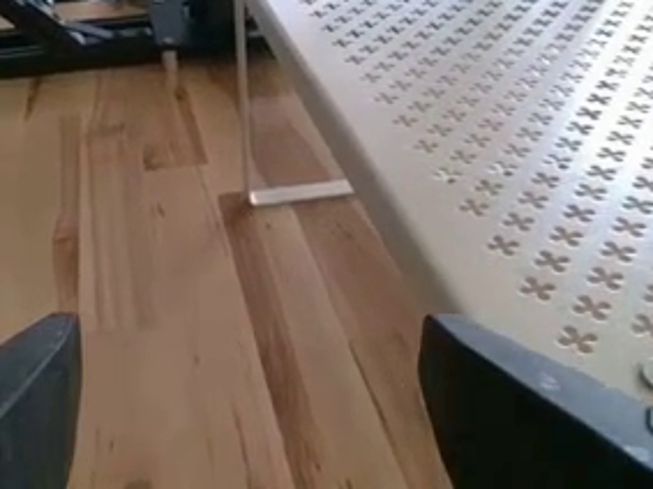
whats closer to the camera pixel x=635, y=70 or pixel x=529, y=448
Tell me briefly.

From the camera's viewpoint, the closer of pixel x=635, y=70 and pixel x=529, y=448 is pixel x=529, y=448.

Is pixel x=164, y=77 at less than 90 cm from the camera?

yes

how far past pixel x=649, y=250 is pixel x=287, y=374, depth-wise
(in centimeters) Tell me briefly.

The difference in camera distance, pixel x=287, y=374 minus pixel x=649, y=250, is 17.0 cm.

